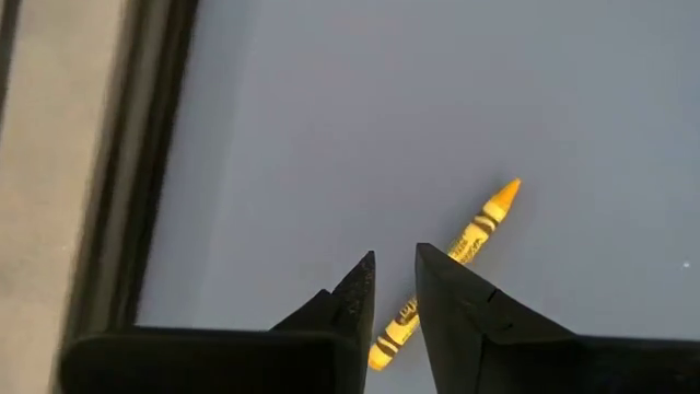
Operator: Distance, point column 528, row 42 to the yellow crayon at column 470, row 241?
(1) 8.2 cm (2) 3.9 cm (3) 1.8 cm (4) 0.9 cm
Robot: (1) 8.2 cm
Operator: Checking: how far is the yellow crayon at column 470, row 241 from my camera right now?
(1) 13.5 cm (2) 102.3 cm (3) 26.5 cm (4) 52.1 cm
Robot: (1) 13.5 cm
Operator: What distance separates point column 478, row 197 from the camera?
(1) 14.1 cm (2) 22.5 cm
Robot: (1) 14.1 cm
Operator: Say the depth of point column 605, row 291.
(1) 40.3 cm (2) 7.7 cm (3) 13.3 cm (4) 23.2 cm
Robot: (3) 13.3 cm
